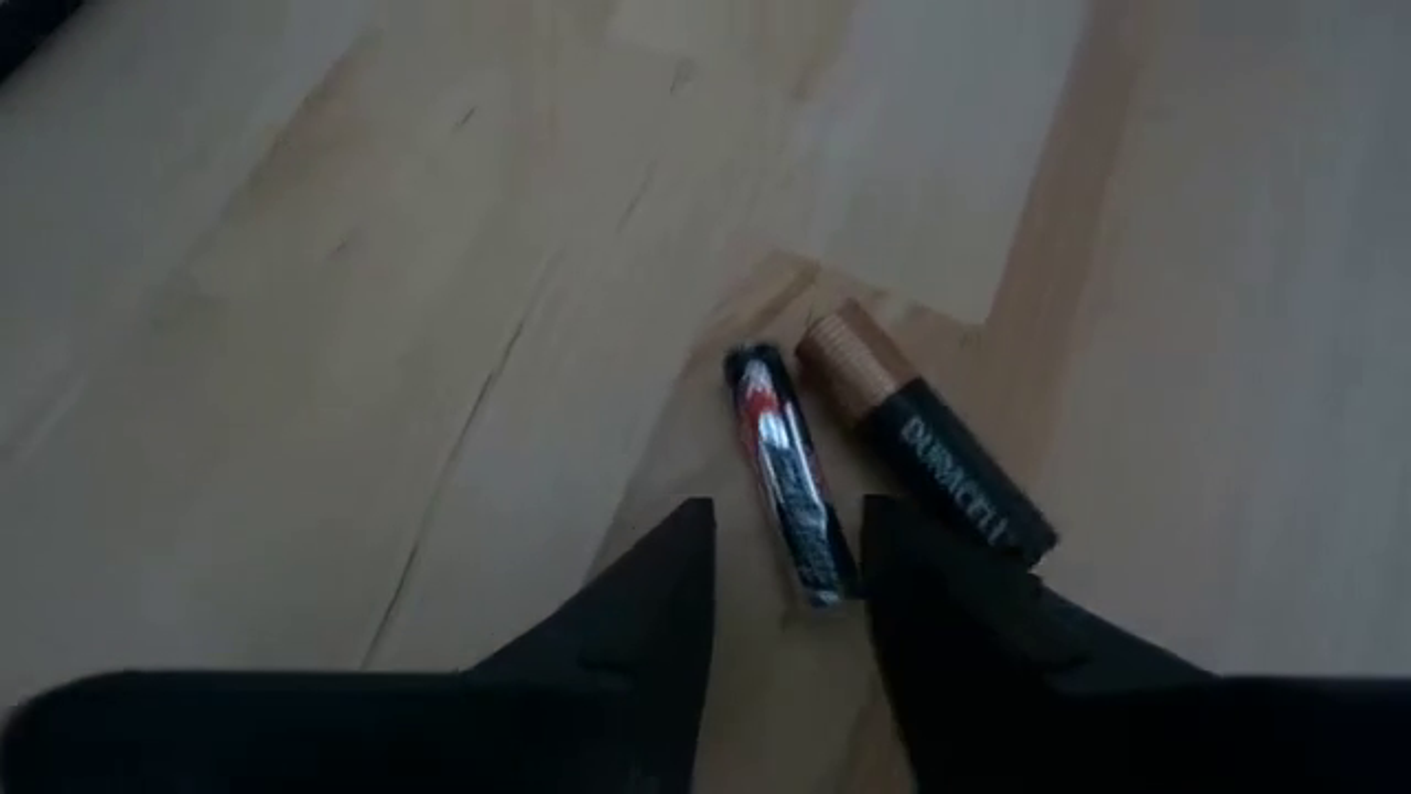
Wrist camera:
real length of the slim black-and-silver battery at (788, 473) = 4.3 centimetres
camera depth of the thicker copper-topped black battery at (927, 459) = 10.8 centimetres
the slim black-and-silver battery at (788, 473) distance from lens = 11.2 centimetres
